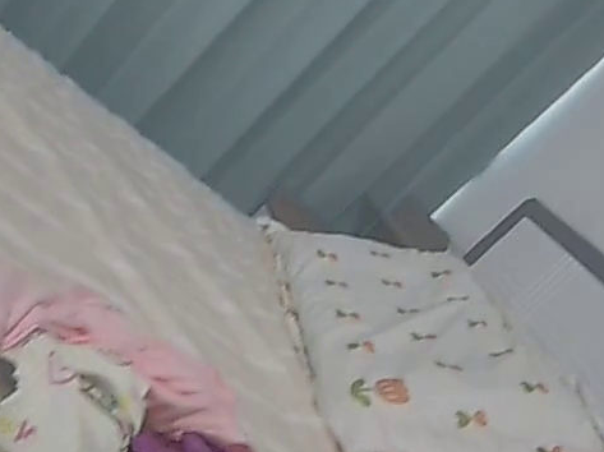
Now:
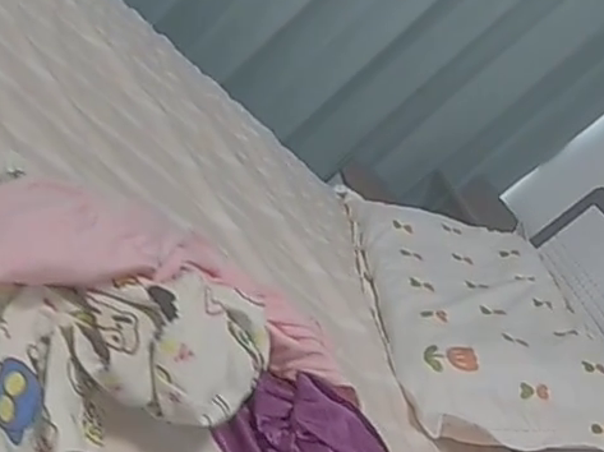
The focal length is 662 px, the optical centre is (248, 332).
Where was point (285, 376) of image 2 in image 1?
[171, 436]
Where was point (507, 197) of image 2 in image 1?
[438, 215]
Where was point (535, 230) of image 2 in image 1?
[467, 247]
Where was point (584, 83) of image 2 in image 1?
[508, 93]
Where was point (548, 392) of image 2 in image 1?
[486, 418]
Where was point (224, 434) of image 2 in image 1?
out of view
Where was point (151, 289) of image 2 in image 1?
out of view
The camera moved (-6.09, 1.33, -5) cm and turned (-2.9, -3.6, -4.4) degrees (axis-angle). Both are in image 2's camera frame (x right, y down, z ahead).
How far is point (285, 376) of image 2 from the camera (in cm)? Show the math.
Same point in image 1: (171, 436)
Lens distortion: small
Without the rotation = (171, 436) rotated by (2.9, 3.6, 4.4) degrees = (207, 397)
Shift in x = 207 − 285 = -78 px
Pixels from centre = 207 − 248 = -41 px
Depth = (focal length × move right − pixels from centre × move ahead) ÷ shift = (662 × (-6.09) − (-41) × (-5)) ÷ (-78) = (-4031.58 − 205) ÷ (-78) = -4236.58 ÷ (-78) = 54.3 cm
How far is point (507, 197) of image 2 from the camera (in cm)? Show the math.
Same point in image 1: (438, 215)
Lens distortion: too large to triangulate
Depth ≈ 168.1 cm
